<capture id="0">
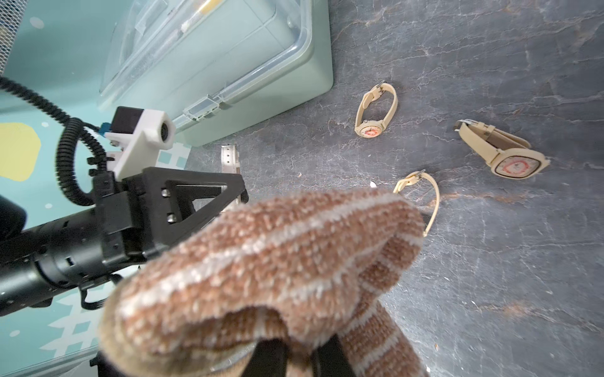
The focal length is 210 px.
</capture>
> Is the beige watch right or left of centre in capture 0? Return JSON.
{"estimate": "right"}
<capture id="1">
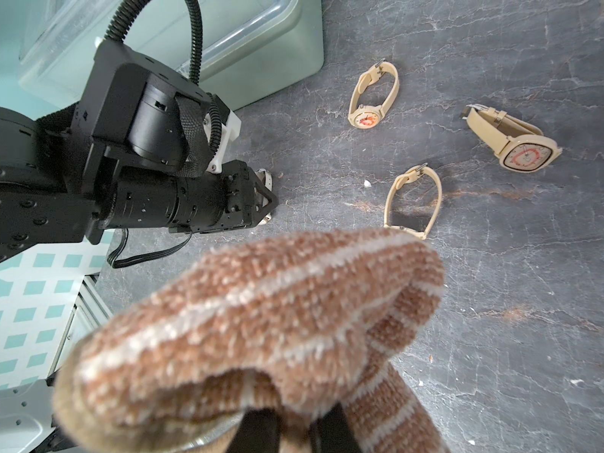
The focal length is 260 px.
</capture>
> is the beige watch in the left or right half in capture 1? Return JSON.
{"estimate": "right"}
